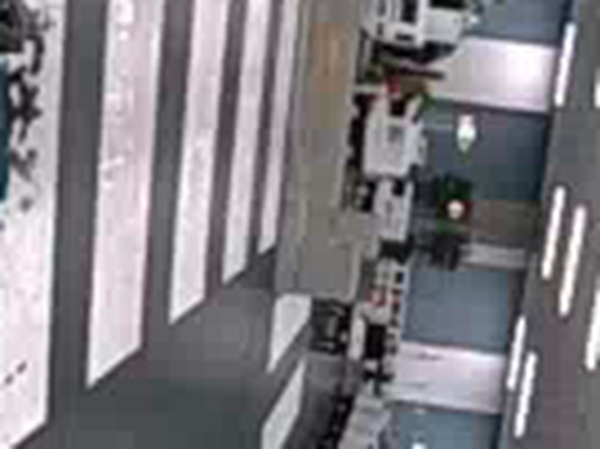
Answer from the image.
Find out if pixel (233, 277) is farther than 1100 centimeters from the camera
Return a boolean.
false
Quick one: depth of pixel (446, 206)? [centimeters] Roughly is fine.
It's about 1280 centimeters away.
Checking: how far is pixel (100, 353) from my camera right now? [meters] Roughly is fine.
Its depth is about 3.35 meters.
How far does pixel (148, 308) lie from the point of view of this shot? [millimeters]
Roughly 3883 millimeters from the viewpoint.
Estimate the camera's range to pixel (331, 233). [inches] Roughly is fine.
The depth is 289 inches.
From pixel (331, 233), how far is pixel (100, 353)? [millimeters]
About 4122 millimeters, straight-line.
